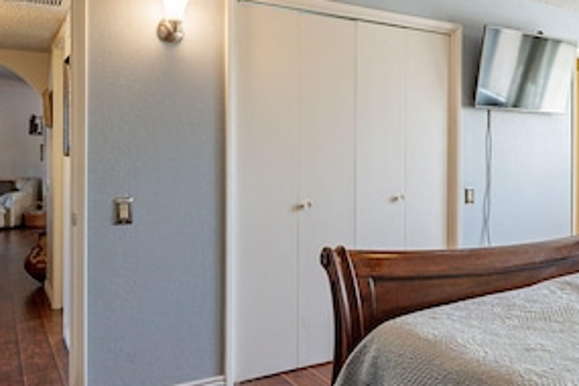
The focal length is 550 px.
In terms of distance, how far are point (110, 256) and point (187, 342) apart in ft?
1.90

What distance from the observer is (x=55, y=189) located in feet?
16.0

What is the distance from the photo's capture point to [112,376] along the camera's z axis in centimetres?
283

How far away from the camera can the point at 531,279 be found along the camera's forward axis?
210 cm

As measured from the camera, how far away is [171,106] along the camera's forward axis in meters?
2.85

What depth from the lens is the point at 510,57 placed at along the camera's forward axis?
3.66 metres

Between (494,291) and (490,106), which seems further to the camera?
(490,106)

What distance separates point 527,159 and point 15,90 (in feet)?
29.2

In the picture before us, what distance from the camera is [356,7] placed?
3.22m

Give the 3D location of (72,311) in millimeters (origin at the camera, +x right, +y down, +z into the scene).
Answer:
(-946, 529, 2828)

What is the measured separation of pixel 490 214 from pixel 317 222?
55.4 inches

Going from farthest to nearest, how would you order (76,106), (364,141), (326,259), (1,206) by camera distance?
(1,206), (364,141), (76,106), (326,259)

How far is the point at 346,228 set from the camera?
3.34m

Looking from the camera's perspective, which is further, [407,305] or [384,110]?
[384,110]

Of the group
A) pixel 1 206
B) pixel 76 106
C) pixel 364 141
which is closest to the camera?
pixel 76 106

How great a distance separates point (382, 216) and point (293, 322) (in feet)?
2.71

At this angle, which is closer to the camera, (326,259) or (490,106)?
(326,259)

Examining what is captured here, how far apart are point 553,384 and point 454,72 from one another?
2.77 m

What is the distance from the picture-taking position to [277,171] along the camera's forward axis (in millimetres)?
3130

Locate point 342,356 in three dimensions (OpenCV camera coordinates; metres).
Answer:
(0.19, 0.52, 1.81)

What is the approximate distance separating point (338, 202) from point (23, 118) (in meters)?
8.50

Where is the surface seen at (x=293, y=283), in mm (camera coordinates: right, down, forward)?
(58, 503, 3234)

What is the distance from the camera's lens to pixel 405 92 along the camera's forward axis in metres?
3.45
